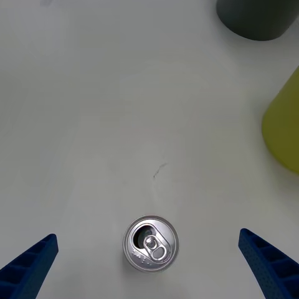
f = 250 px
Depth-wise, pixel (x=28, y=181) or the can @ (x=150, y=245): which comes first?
The can @ (x=150, y=245)
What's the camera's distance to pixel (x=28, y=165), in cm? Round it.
33 centimeters
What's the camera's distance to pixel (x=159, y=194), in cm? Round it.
34 centimeters
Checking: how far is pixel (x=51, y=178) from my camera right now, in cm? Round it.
33 centimeters
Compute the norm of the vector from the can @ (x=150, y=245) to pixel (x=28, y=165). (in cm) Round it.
21 centimeters
